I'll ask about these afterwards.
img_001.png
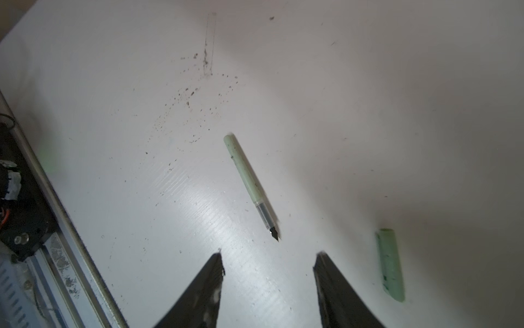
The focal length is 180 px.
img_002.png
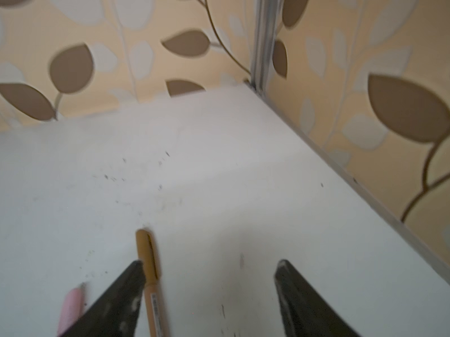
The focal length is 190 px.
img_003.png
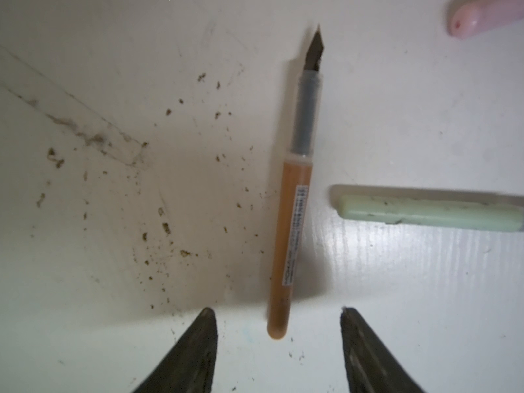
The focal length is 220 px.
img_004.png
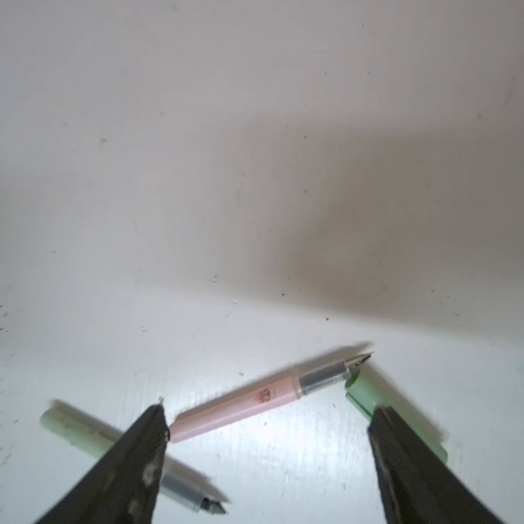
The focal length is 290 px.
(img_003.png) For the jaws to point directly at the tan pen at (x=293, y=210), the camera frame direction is up.
